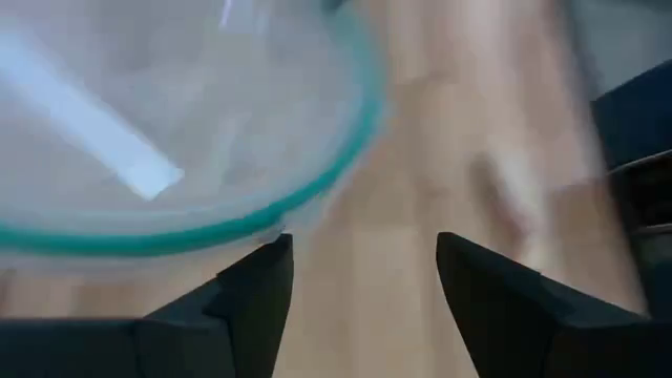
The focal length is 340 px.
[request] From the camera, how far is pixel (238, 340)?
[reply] 6.2 centimeters.
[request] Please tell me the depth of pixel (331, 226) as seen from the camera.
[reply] 19.9 centimeters.
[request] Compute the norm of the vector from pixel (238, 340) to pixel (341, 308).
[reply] 12.9 centimeters.
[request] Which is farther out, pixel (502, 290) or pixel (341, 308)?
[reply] Pixel (341, 308).
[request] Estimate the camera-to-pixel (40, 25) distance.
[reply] 19.9 centimeters.
